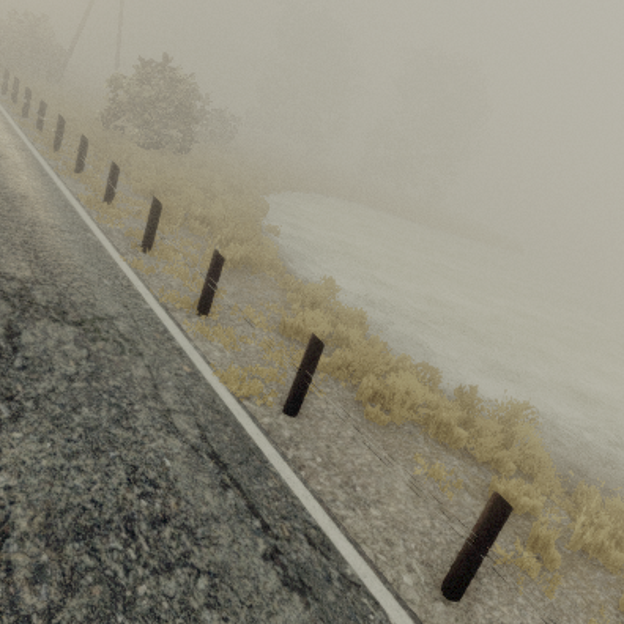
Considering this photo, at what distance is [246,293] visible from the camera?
9.38 m

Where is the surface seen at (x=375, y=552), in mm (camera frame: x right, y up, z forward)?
(556, -2060, 4309)

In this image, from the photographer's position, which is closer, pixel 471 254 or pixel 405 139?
pixel 471 254

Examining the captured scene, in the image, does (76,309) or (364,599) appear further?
(76,309)

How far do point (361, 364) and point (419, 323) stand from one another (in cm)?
568

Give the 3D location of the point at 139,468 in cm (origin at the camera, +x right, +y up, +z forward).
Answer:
(-135, -124, 405)

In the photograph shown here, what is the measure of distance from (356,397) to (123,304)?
3.35m

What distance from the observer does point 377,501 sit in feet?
16.4

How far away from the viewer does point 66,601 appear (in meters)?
2.88

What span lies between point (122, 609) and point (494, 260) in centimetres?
3334

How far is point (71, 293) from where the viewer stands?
21.3 feet

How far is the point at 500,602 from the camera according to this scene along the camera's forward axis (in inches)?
169

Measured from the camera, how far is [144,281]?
26.6 feet

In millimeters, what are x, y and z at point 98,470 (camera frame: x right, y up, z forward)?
(-1600, -1191, 3879)

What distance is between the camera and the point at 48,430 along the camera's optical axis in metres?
4.07

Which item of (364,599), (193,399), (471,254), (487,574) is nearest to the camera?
(364,599)

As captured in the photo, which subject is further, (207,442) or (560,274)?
(560,274)

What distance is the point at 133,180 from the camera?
14429 millimetres

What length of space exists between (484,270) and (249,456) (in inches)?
986

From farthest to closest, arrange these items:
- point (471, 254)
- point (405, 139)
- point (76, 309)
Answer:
point (405, 139), point (471, 254), point (76, 309)
